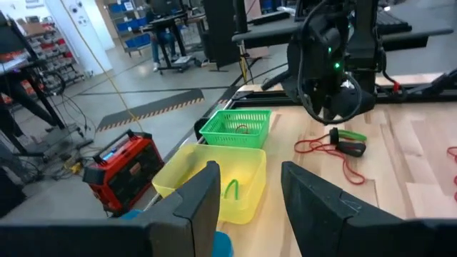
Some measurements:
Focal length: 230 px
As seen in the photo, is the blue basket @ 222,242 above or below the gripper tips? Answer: Below
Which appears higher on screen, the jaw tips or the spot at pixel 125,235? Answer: The jaw tips
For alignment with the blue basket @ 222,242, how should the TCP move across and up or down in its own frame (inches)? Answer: Left by 0.8 inches and down by 7.2 inches
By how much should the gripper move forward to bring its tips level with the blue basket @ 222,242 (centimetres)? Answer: 13.4 centimetres
